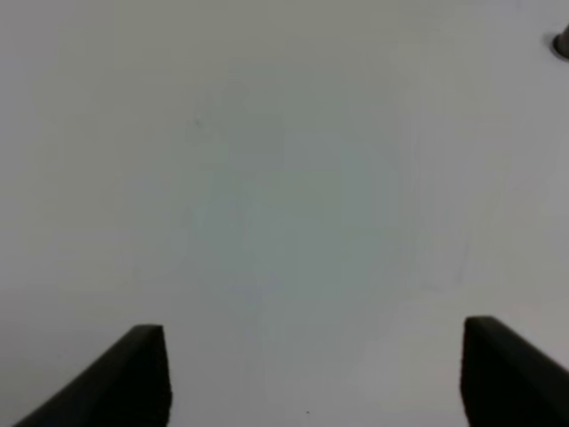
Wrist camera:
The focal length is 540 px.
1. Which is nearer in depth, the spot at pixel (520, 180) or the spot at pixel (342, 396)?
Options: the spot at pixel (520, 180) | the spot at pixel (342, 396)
the spot at pixel (342, 396)
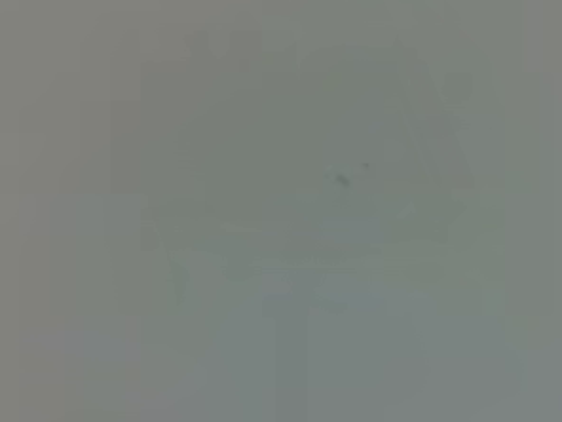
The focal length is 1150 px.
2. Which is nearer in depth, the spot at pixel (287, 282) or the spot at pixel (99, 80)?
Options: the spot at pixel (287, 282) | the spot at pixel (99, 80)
the spot at pixel (287, 282)
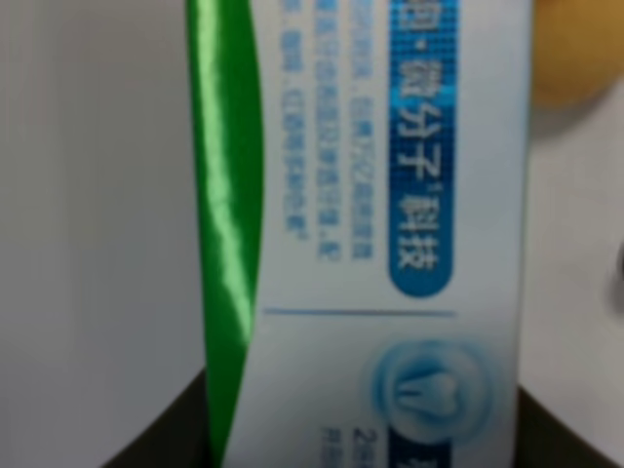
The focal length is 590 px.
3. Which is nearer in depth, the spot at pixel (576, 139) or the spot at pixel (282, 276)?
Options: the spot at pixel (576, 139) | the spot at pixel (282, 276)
the spot at pixel (282, 276)
